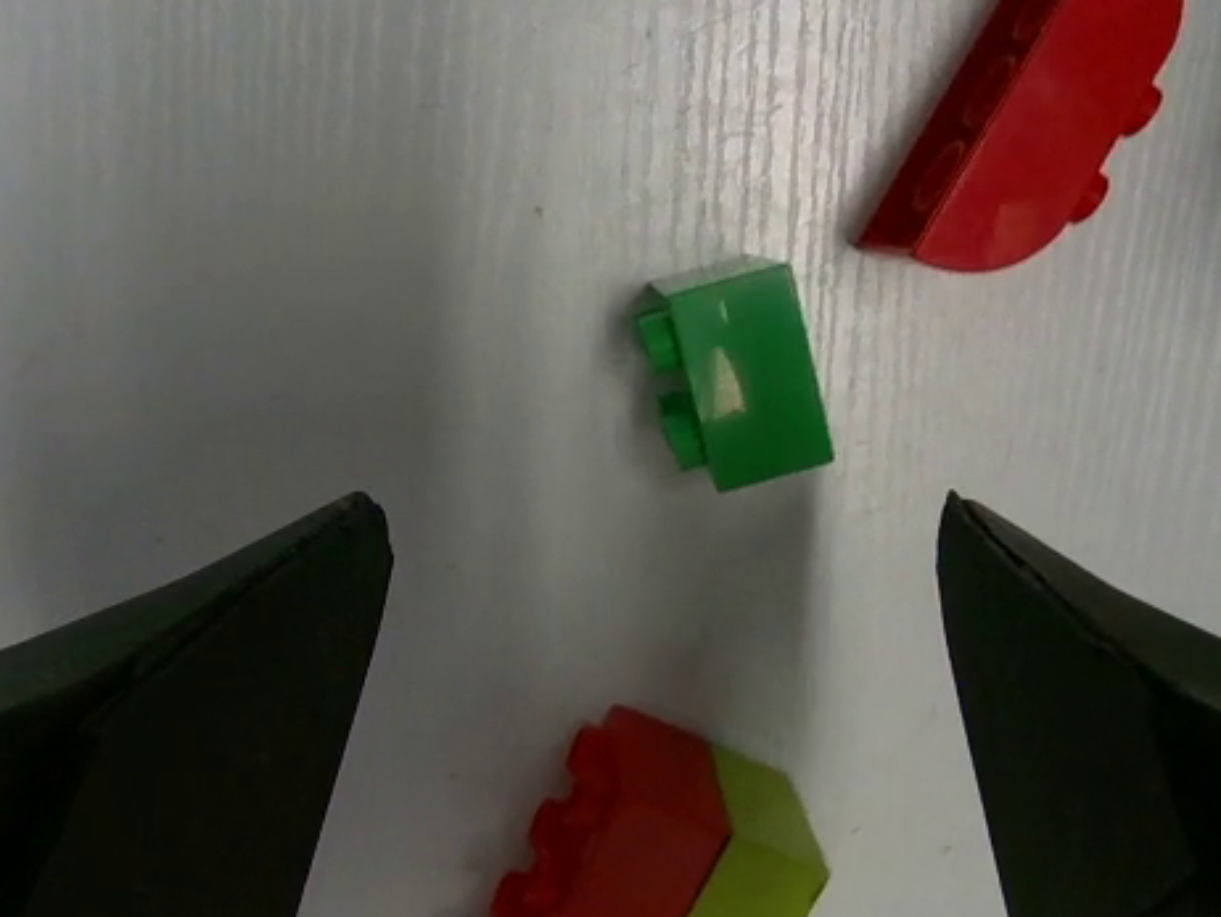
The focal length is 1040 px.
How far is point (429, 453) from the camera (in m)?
0.183
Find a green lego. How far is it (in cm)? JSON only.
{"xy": [759, 894], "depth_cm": 17.2}
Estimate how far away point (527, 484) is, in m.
0.187
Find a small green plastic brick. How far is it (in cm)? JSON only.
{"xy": [722, 331], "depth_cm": 15.5}
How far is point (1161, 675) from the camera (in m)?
0.085
